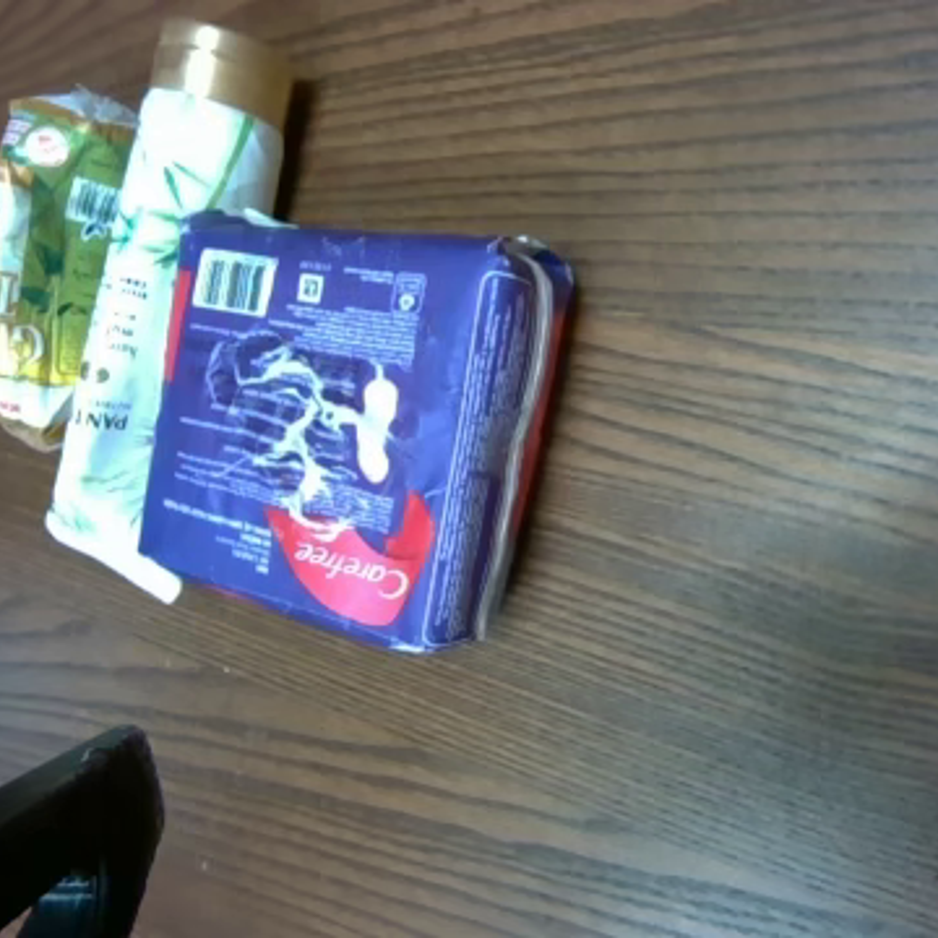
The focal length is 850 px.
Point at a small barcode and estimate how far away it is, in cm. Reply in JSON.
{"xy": [238, 274], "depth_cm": 26.4}
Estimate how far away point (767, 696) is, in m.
0.257
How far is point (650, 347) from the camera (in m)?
0.274
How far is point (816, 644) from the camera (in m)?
0.252
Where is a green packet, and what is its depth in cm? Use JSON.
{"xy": [63, 152], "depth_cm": 31.4}
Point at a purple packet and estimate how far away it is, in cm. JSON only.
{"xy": [366, 342], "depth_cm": 24.7}
